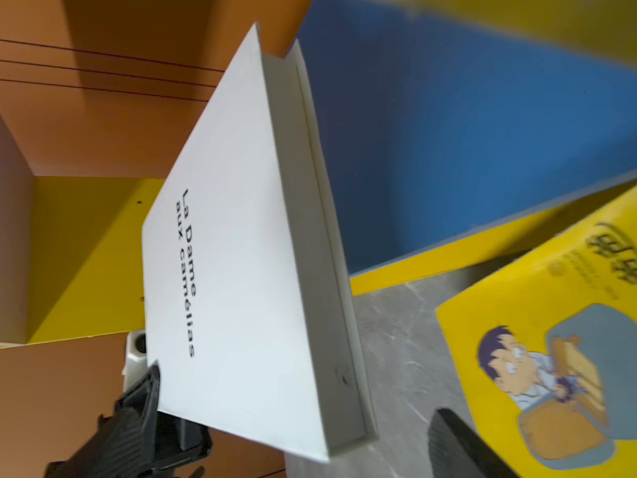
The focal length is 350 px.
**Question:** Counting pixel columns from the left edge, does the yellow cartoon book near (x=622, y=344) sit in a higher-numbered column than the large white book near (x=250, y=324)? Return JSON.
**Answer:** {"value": "yes"}

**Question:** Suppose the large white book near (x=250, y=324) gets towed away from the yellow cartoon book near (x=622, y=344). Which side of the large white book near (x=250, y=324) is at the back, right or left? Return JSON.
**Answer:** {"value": "right"}

